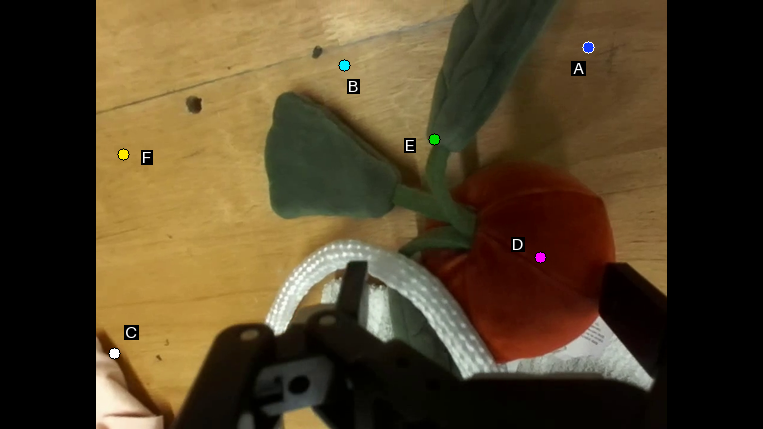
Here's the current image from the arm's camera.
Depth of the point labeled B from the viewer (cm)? 21.6
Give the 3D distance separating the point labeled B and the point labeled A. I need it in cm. 11.2
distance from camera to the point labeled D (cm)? 15.6
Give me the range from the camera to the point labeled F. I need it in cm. 26.7
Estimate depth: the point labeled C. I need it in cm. 32.5
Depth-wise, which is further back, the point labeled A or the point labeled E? point labeled A
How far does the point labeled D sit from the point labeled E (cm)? 5.8
